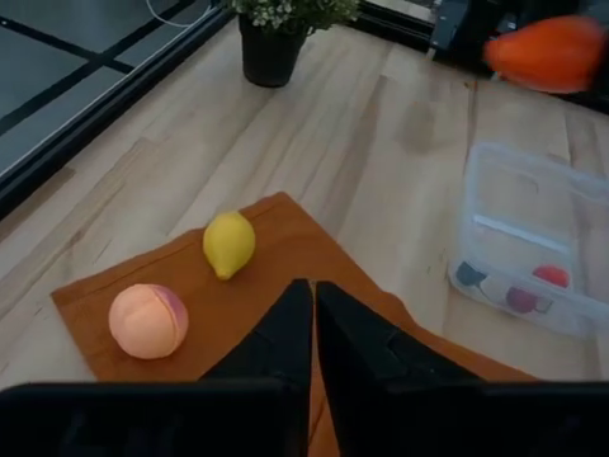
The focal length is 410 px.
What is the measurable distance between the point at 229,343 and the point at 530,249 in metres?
0.333

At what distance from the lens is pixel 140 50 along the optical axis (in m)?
2.127

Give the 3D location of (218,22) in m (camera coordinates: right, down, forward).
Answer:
(-0.130, -0.312, 0.615)

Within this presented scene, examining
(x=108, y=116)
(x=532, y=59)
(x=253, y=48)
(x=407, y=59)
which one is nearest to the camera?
(x=532, y=59)

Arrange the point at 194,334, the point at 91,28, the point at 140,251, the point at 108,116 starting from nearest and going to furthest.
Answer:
the point at 194,334
the point at 140,251
the point at 108,116
the point at 91,28

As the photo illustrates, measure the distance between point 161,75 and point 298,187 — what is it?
0.791 ft

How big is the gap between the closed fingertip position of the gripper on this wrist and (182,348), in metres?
0.221

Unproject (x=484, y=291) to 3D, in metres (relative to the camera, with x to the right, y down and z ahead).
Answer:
(0.164, 0.058, 0.388)

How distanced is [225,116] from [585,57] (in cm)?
36.0

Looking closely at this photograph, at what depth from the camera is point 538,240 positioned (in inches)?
18.02

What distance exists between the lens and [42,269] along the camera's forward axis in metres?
0.316

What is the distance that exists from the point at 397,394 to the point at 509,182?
522 millimetres

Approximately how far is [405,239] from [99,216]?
0.293 meters

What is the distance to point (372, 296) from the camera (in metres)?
0.363

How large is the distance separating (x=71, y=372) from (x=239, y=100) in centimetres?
36.2

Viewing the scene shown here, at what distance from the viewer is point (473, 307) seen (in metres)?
0.383

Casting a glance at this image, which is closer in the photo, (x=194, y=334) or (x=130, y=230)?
(x=194, y=334)

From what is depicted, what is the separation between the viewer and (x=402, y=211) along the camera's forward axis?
0.445 metres

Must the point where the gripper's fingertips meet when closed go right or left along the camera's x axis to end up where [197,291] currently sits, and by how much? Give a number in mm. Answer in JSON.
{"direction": "left", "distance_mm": 90}

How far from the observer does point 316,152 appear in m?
0.476

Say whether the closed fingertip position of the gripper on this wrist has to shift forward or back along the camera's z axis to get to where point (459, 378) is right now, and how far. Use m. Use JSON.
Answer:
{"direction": "back", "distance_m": 0.050}

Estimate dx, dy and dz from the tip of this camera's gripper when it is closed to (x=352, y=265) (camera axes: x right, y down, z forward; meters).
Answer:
(0.040, 0.014, 0.271)

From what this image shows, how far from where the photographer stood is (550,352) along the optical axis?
0.371 m

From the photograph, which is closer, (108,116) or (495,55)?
(495,55)

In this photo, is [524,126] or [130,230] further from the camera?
[524,126]

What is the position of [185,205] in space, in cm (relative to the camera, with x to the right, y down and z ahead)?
(-11.4, -2.2, 38.9)

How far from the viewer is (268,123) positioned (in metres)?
0.493
